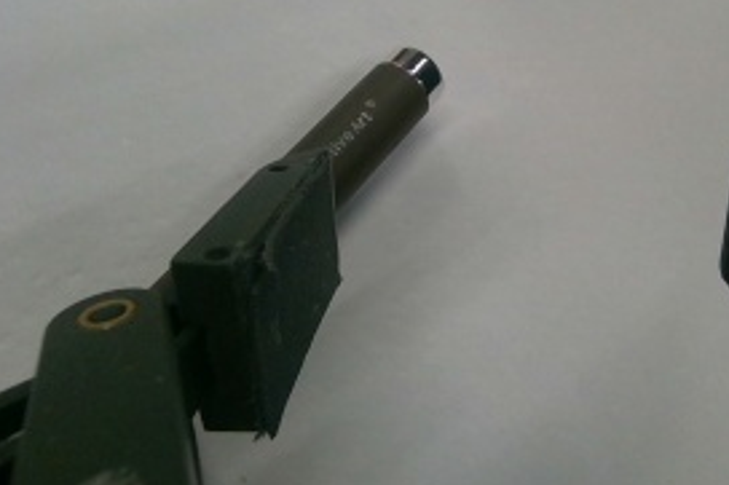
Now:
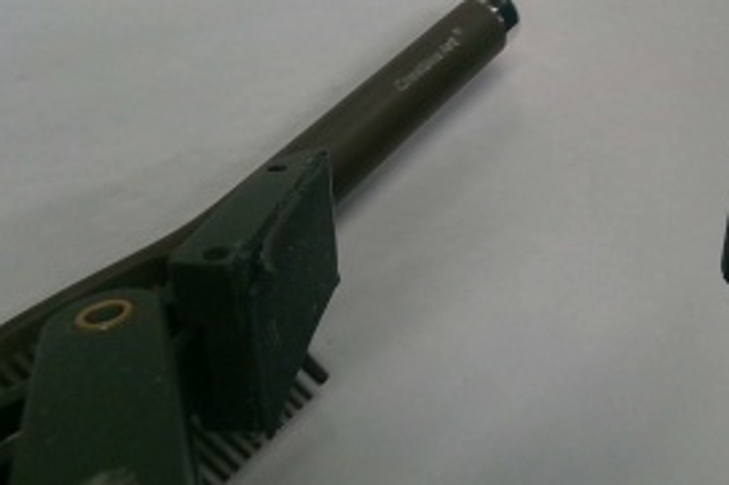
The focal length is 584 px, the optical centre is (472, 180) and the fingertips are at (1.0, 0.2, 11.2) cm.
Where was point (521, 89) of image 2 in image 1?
[454, 146]
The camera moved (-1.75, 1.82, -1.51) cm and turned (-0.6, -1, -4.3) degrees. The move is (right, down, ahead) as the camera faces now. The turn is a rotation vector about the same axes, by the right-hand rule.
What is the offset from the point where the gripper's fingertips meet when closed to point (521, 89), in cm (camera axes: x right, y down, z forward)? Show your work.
Same point in image 1: (454, 146)
Lens distortion: small
Without the rotation = (454, 146) rotated by (0.6, 1, 4.3) degrees = (467, 139)
Shift in x = 467 - 521 = -54 px
Pixels from centre = 467 - 472 = -5 px
Depth = (focal length * move right - pixels from centre * move ahead) / shift = (584 * (-1.75) - (-5) * (-1.51)) / (-54) = (-1022 - 7.55) / (-54) = -1029.55 / (-54) = 19.1 cm
Right of the camera = (x - centre x) * depth / focal length = (521 - 472) * 19.1 / 584 = 1.6 cm
Down from the camera = (y - centre y) * depth / focal length = (89 - 180) * 19.1 / 584 = -3.0 cm
From the fingertips = (right, down, depth) - fingertips = (1.6, -3.0, 19.1) - (1.0, 0.2, 11.2) = (0.6, -3.2, 7.9) cm
Between the fingers? no
